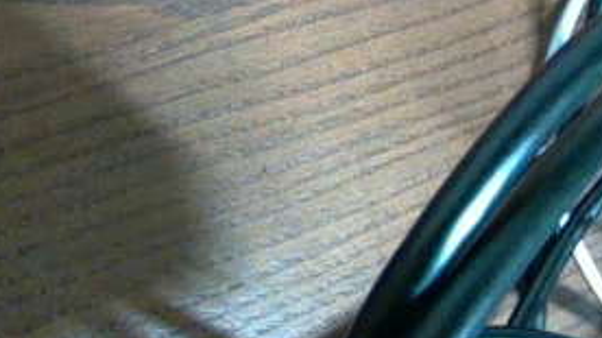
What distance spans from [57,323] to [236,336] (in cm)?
3.1

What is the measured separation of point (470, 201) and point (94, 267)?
0.226 ft

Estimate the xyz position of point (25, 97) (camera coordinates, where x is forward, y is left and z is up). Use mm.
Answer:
(110, 43, 11)

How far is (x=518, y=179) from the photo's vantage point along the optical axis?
0.070 m

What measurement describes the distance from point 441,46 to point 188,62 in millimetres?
54

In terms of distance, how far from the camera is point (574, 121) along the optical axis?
72mm

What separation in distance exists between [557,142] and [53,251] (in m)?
0.078

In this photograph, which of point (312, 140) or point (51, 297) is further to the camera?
point (312, 140)

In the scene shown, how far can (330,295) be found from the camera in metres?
0.134

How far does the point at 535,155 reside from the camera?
0.232 feet

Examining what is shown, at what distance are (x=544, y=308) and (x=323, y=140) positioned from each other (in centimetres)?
6.2

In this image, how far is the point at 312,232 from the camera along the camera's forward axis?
13.2 cm

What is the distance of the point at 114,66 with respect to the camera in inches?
4.56

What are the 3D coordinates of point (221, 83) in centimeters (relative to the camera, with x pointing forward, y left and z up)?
(12.4, 1.4, 1.5)

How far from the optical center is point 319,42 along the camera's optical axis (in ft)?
0.434

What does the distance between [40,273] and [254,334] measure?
3.8 centimetres

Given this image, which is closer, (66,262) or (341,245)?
(66,262)

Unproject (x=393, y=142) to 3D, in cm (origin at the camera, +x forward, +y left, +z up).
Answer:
(14.0, -1.8, 0.5)

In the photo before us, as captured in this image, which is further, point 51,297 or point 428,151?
point 428,151

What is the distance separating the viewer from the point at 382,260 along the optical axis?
13.9 cm

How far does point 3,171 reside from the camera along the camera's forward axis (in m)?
0.109
